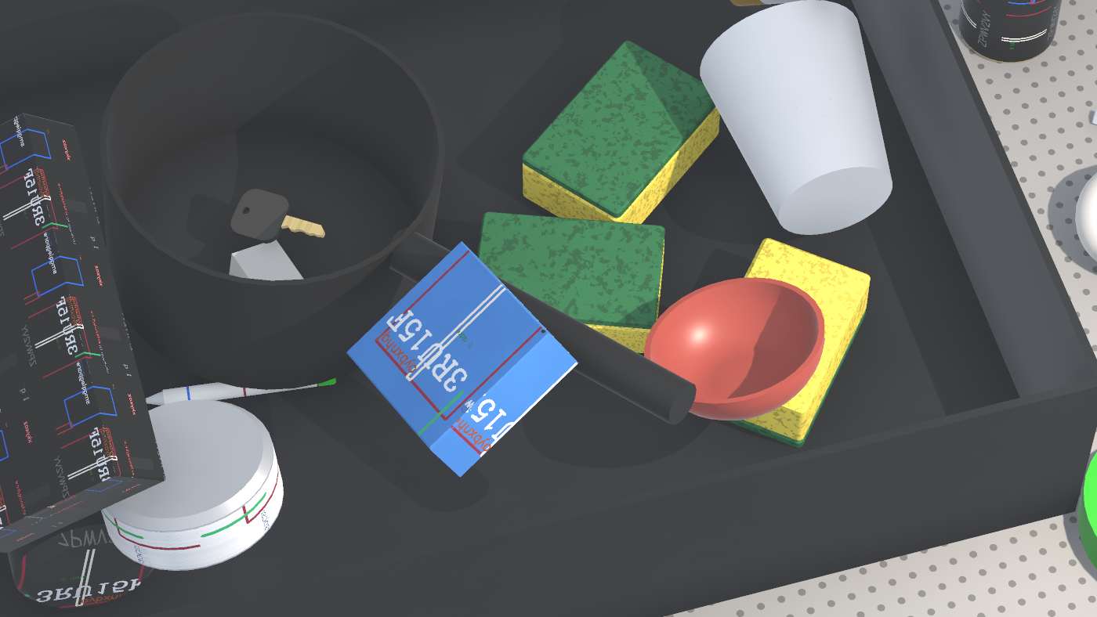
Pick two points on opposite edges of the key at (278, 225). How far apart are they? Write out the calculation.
True size ≈ 2.3 cm
Opposite edges: (274, 240), (286, 199)
Size in the image = √((286 − 274)² + (240 − 199)²) = 43 px
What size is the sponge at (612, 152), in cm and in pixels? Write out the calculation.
True size ≈ 10.2 cm
Opposite edges: (558, 216), (683, 71)
Size in the image = √((683 − 558)² + (216 − 71)²) = 191 px
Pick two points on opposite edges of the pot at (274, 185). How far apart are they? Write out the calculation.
True size ≈ 19.2 cm
Opposite edges: (264, 12), (287, 387)
Size in the image = √((287 − 264)² + (387 − 12)²) = 376 px
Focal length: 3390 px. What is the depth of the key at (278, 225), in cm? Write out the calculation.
Depth = focal length × true size / size in the image = 3390 × 2.3 / 43 = 181.3 cm
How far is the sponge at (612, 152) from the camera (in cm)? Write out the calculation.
Depth = focal length × true size / size in the image = 3390 × 10.2 / 191 = 181.0 cm
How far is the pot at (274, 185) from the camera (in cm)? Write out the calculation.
Depth = focal length × true size / size in the image = 3390 × 19.2 / 376 = 173.1 cm
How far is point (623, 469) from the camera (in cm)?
169.0
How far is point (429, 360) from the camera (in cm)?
158.7
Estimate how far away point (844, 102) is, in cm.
169.6
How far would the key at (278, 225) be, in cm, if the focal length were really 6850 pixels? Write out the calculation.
Depth = focal length × true size / size in the image = 6850 × 2.3 / 43 = 366.4 cm
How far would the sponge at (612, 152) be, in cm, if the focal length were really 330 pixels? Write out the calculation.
Depth = focal length × true size / size in the image = 330 × 10.2 / 191 = 17.6 cm
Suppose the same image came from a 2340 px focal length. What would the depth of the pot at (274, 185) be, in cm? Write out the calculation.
Depth = focal length × true size / size in the image = 2340 × 19.2 / 376 = 119.5 cm
